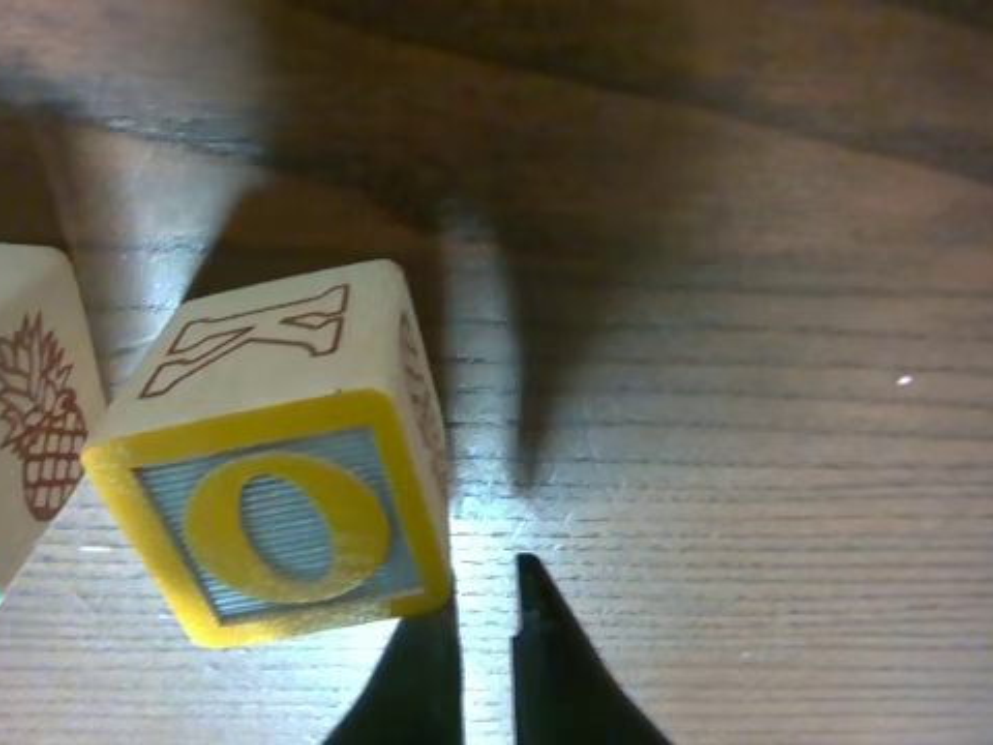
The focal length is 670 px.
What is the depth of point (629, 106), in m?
0.077
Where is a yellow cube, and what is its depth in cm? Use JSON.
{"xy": [263, 454], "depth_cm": 6.1}
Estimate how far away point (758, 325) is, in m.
0.092
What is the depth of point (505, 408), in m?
0.097
